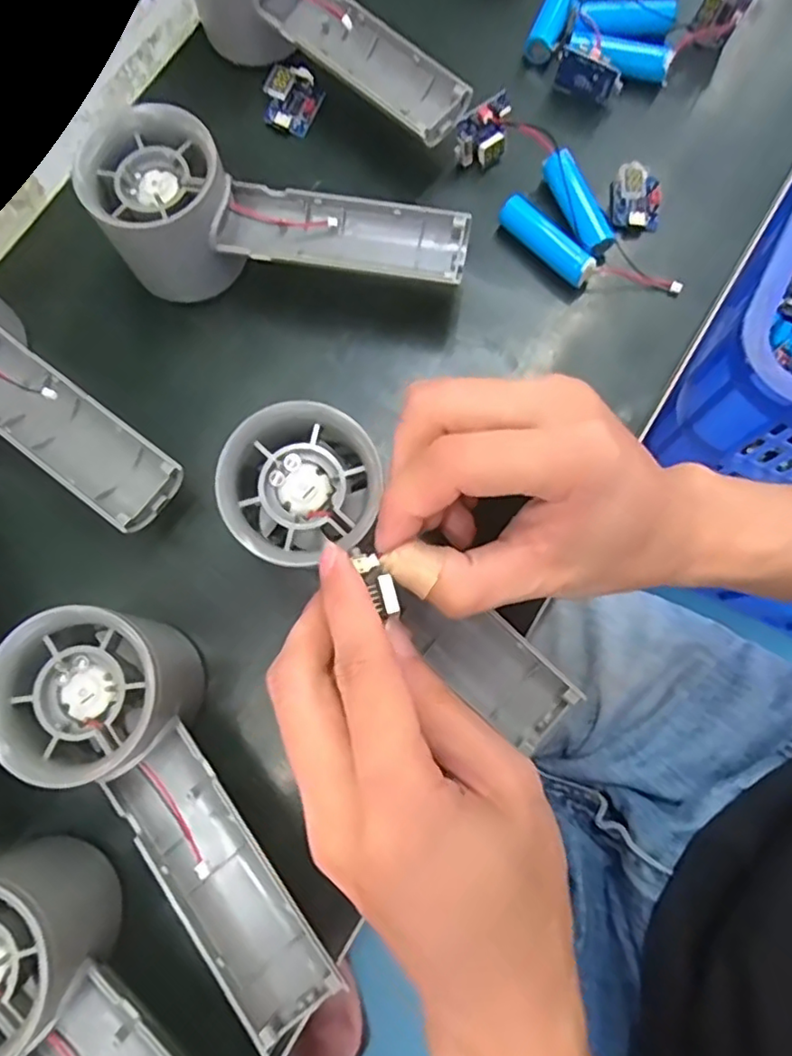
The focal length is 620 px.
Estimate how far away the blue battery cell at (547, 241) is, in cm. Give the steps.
Opposite edges: (504, 204), (588, 279)
True size ≈ 5.3 cm
Apparent size = √((588 - 504)² + (279 - 204)²) = 113 px
Depth = focal length × true size / apparent size = 620 × 5.3 / 113 = 29.1 cm
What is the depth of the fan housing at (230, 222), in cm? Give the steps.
Opposite edges: (85, 141), (461, 281)
True size ≈ 17.5 cm
Apparent size = √((461 - 85)² + (281 - 141)²) = 401 px
Depth = focal length × true size / apparent size = 620 × 17.5 / 401 = 27.1 cm
